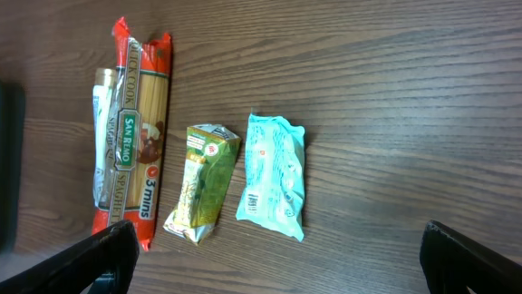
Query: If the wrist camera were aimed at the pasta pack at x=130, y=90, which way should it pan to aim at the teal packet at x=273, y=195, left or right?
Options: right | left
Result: right
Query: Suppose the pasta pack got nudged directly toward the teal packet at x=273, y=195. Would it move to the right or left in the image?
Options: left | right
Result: right
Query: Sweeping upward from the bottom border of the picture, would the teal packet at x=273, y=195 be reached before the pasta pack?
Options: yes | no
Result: yes
